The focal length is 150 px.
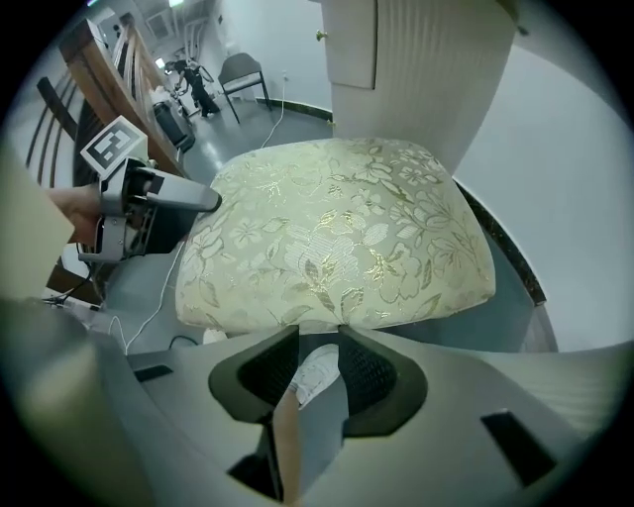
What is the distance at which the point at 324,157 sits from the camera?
0.492ft

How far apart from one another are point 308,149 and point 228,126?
2.39 metres

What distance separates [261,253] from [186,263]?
89 millimetres

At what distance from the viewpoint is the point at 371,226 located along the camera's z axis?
0.12 meters

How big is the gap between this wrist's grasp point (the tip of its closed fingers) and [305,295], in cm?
2.1

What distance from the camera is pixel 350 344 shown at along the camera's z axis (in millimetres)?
87

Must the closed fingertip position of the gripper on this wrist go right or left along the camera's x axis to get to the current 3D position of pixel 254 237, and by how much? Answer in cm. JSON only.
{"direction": "left", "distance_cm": 5.1}

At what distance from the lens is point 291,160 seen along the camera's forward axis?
0.15m

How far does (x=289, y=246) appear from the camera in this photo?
125mm

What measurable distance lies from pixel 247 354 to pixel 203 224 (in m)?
0.14

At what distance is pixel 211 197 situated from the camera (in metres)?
0.13

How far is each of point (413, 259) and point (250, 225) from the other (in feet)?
0.49

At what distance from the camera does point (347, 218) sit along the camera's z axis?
127mm

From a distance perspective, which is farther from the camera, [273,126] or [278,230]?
[273,126]

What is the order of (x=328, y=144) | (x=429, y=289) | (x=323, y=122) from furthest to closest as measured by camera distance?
(x=323, y=122) → (x=328, y=144) → (x=429, y=289)

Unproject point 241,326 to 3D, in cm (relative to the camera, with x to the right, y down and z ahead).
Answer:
(-6.4, 6.1, 11.0)

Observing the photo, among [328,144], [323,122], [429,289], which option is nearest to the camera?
[429,289]

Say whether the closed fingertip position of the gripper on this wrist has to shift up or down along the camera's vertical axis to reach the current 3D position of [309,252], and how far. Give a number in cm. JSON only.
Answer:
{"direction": "up", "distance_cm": 5.4}

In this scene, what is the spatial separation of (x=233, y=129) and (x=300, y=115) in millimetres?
891

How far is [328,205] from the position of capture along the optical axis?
5.20 inches

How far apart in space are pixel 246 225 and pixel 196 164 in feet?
5.97

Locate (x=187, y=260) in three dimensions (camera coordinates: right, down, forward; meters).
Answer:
(-0.137, 0.008, 0.128)

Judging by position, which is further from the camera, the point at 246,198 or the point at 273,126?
the point at 273,126

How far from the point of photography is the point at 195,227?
140 mm

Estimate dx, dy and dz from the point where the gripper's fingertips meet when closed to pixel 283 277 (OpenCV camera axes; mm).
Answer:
(-21, -33, 12)

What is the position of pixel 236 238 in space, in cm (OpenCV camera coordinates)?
(-7.8, -1.4, 13.2)

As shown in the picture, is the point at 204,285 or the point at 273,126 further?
the point at 273,126
